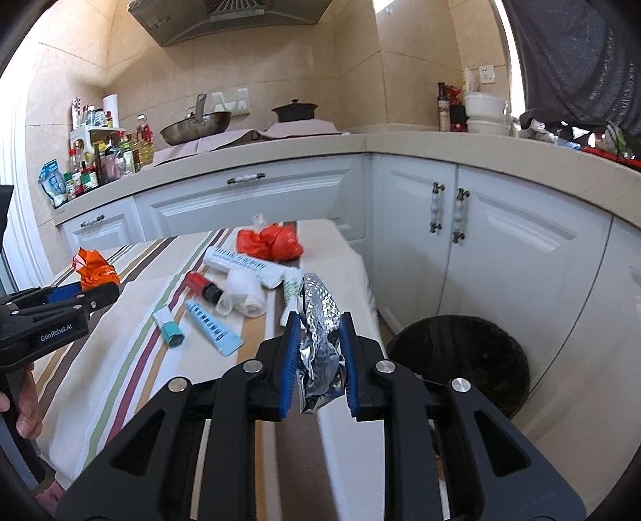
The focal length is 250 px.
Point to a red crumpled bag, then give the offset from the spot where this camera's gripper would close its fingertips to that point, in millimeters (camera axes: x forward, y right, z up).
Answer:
(270, 242), offset (203, -70, 59)

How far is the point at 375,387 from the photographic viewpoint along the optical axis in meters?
0.072

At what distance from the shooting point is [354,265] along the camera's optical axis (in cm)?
32.4

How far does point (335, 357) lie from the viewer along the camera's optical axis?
0.105m

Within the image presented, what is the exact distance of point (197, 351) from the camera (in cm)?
19.4

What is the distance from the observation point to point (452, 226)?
0.489 metres

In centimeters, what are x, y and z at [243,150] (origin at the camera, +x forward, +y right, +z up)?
(65.4, -22.7, 31.7)

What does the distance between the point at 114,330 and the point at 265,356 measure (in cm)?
26.8

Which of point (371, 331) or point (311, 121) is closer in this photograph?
point (371, 331)

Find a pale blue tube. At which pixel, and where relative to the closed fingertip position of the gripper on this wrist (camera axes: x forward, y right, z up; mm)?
(214, 326), offset (84, -102, -28)

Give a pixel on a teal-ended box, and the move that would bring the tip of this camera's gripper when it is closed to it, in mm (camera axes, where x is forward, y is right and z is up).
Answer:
(167, 326), offset (78, -155, -32)

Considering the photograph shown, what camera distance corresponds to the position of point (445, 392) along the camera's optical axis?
6.6 centimetres

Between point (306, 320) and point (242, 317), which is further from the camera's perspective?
point (242, 317)

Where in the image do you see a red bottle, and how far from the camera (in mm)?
(204, 284), 263 mm

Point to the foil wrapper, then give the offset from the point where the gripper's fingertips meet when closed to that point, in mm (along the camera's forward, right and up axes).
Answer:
(320, 340), offset (-16, -1, -3)

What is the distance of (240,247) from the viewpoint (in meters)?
0.332

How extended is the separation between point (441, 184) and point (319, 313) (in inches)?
19.25

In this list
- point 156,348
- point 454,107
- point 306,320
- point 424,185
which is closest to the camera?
point 306,320

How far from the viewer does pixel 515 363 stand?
0.315 meters

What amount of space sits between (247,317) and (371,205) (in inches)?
28.30

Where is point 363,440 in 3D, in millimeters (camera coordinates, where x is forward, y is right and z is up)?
(118, 26, -110)

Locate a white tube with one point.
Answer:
(240, 262)

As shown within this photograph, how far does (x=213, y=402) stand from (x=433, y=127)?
1.104 meters
